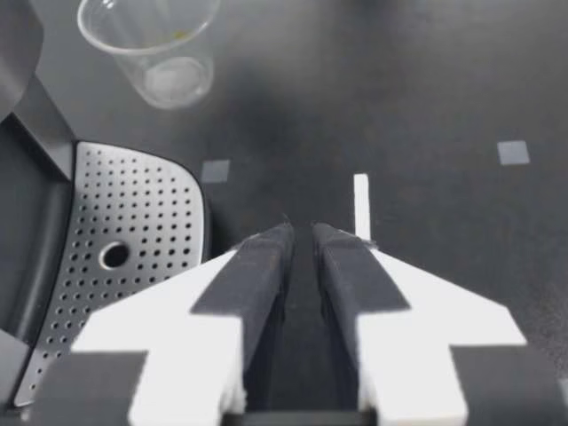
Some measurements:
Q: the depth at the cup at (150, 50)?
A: Roughly 40.4 centimetres
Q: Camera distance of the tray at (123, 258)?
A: Roughly 39.0 centimetres
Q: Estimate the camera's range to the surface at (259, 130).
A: Roughly 44.9 centimetres
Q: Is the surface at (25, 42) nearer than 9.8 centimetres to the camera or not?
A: No
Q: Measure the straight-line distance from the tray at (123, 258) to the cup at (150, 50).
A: Roughly 14.9 centimetres
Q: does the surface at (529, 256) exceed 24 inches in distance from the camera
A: No
